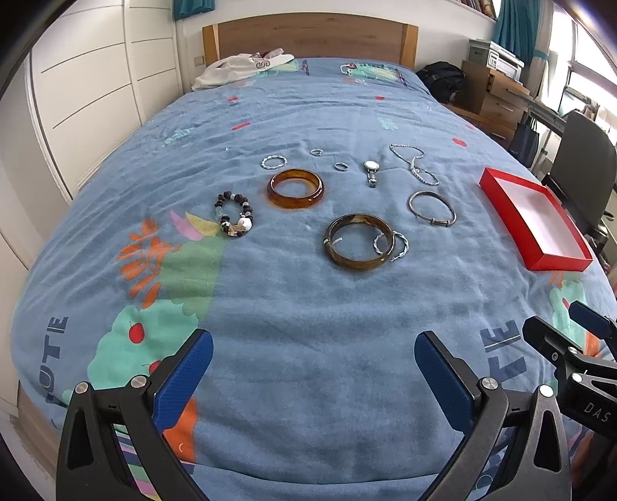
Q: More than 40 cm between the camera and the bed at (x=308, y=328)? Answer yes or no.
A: No
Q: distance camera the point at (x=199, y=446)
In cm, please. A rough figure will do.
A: 13 cm
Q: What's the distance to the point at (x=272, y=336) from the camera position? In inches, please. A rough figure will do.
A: 8 in
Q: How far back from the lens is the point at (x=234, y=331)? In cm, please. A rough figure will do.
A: 19 cm
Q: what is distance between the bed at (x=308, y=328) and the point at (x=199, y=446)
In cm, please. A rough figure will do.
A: 14 cm
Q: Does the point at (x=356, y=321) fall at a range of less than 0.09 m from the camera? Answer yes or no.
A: No
